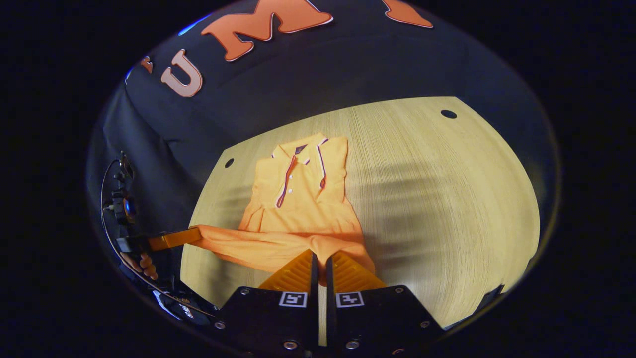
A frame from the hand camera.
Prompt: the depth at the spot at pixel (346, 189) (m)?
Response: ~0.30 m.

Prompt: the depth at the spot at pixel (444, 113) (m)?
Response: ~0.33 m.

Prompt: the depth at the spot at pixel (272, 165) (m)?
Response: ~0.43 m.

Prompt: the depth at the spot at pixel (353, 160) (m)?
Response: ~0.35 m.

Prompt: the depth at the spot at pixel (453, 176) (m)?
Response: ~0.23 m.

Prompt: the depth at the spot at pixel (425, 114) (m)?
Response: ~0.36 m.

